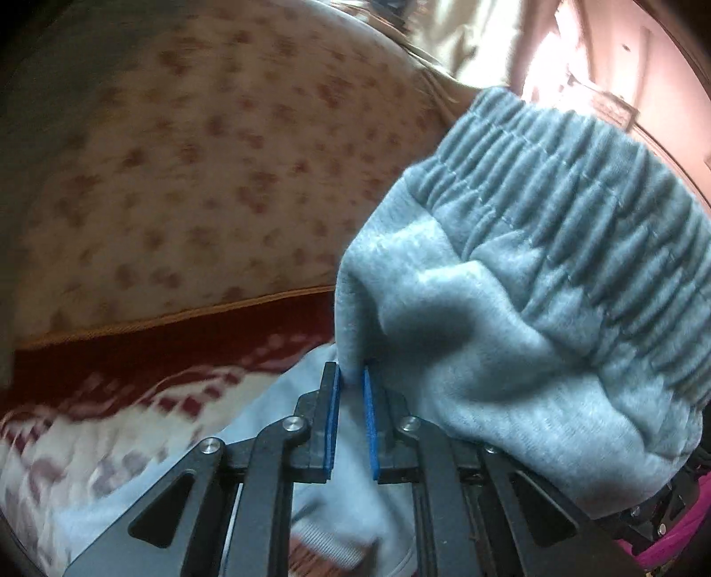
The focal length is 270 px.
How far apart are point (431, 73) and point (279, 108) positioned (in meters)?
0.37

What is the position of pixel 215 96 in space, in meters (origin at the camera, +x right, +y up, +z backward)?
(-0.175, 0.257, -0.243)

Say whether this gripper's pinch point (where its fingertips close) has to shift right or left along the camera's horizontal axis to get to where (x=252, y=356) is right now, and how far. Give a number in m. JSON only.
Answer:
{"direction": "left", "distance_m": 0.130}

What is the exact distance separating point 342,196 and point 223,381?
0.35 meters

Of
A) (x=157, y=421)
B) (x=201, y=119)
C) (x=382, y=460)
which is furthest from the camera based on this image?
(x=201, y=119)

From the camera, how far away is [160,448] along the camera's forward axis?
189 mm

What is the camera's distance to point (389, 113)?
44.3 centimetres

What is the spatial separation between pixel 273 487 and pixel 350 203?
46.5 cm

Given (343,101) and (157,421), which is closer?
(157,421)

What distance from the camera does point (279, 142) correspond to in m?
0.34

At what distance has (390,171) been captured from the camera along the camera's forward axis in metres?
0.53

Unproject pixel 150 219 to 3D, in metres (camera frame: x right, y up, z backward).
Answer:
(-0.240, 0.094, -0.248)

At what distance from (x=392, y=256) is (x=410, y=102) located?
0.55 metres

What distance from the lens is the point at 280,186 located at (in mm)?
363

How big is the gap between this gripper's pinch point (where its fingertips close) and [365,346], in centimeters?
2.4

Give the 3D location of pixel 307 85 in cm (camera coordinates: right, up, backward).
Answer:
(-6.9, 32.2, -31.7)

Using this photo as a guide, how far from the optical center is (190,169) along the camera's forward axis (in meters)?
0.27

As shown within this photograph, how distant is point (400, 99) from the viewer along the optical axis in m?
0.44

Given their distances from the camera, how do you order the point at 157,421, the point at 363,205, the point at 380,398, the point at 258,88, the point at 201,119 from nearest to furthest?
the point at 380,398, the point at 157,421, the point at 201,119, the point at 258,88, the point at 363,205

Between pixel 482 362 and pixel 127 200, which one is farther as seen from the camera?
pixel 127 200

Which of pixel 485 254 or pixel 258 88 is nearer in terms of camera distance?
pixel 485 254

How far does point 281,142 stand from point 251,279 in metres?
0.20

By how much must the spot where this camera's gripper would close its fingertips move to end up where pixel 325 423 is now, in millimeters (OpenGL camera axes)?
(-8, -5, 50)

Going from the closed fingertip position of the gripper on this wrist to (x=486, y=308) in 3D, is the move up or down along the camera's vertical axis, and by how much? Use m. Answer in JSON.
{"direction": "up", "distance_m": 0.032}

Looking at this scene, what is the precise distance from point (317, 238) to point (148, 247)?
0.26 meters

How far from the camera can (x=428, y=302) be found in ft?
0.27

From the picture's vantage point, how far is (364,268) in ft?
0.32
